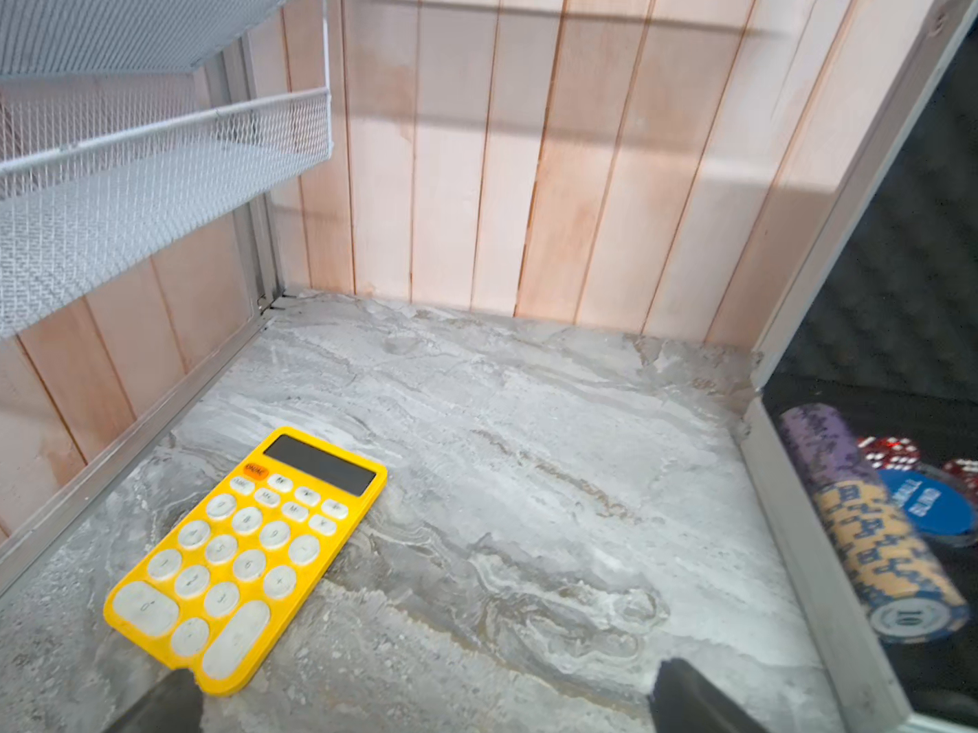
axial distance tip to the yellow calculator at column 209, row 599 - 10 centimeters.
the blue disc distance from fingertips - 33 centimeters.
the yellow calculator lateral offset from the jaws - Left by 11 centimeters.
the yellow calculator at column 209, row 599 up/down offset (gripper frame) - Down by 8 centimeters.
